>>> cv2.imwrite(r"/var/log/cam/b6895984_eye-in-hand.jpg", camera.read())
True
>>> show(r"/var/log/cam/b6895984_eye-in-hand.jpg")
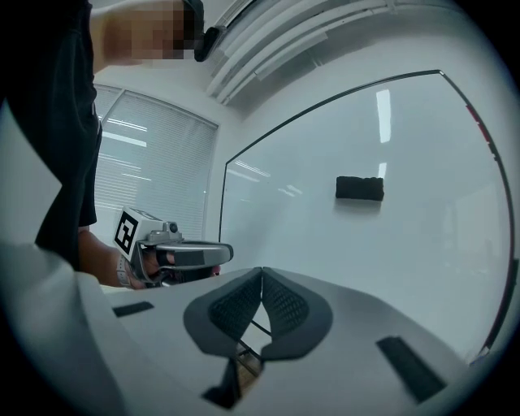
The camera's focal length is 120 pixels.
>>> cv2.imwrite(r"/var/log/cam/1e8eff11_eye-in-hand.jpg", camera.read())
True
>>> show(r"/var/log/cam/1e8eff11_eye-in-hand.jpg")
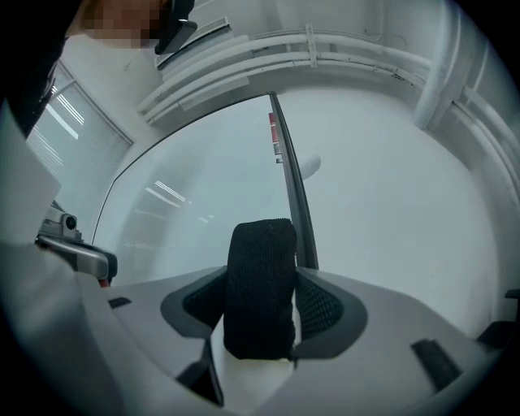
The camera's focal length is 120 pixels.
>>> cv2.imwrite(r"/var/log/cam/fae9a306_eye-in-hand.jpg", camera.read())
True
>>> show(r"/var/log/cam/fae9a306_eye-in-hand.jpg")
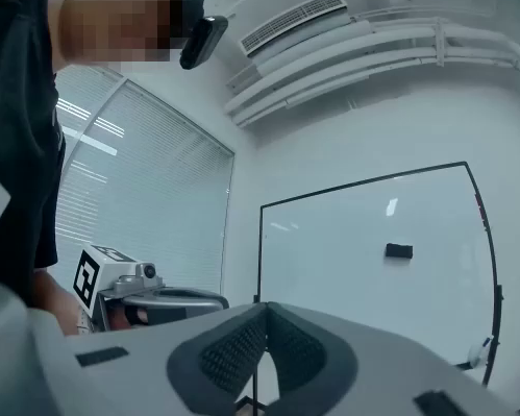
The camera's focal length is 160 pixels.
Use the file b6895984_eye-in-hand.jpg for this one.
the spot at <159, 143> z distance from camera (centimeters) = 84.4
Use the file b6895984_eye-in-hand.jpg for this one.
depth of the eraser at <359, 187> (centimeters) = 24.2
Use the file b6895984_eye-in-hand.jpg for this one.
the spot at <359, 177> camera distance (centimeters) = 24.9
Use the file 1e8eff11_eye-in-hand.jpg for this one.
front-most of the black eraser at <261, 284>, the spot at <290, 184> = black eraser at <261, 284>
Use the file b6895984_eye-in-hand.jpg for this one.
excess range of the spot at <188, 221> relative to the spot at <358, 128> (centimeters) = 73.1
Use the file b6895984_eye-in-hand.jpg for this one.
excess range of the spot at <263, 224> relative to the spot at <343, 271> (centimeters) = 24.0
